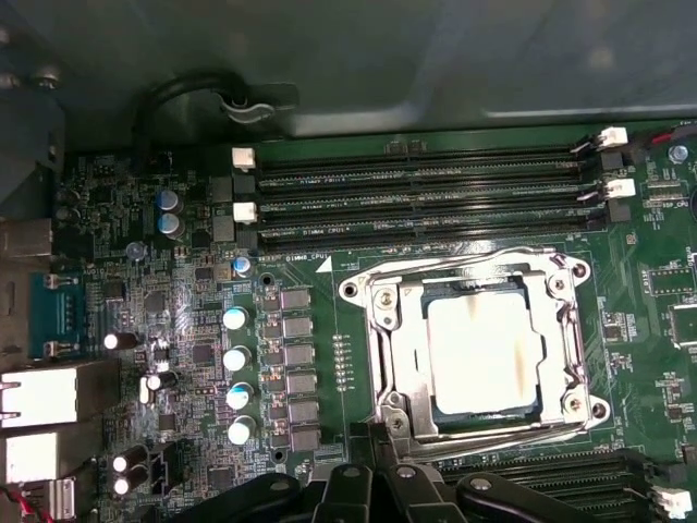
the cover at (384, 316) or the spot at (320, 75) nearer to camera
The spot at (320, 75).
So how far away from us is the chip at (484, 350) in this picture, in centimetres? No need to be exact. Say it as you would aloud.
Sixteen centimetres.
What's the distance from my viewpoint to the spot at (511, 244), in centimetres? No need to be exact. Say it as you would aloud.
Seventeen centimetres.
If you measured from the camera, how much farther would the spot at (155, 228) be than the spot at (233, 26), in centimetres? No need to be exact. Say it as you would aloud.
Five centimetres.
